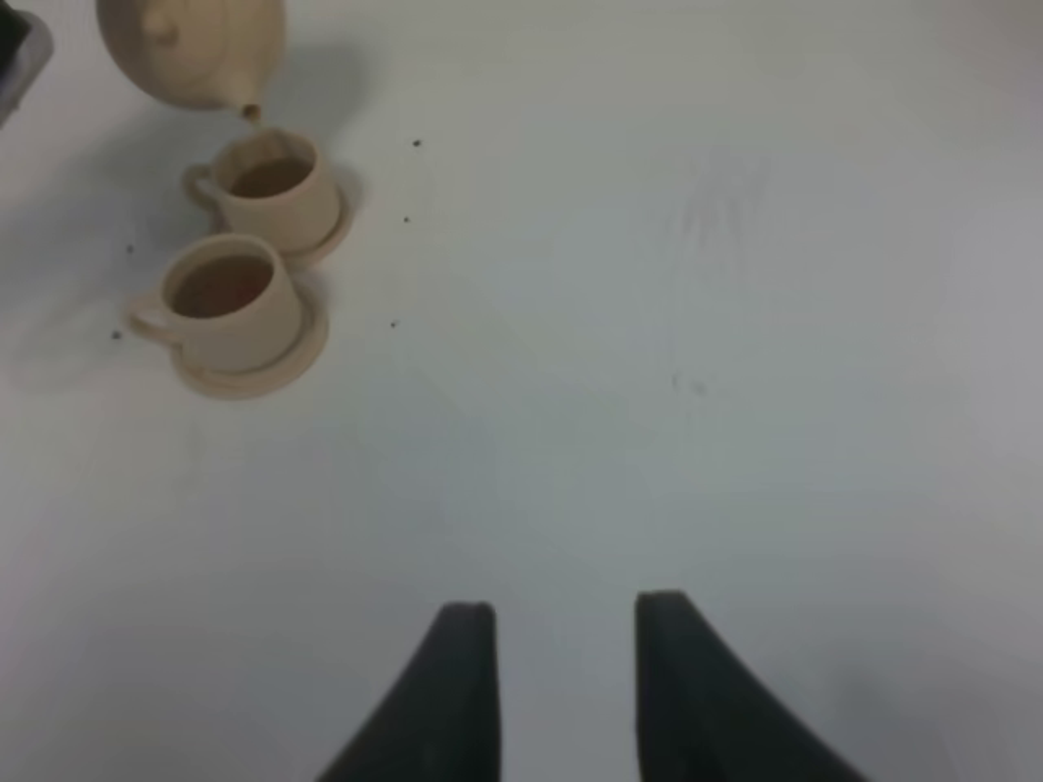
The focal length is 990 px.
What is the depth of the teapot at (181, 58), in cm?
42.3
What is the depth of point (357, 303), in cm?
47.5
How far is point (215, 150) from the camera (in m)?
0.55
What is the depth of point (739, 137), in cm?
52.8
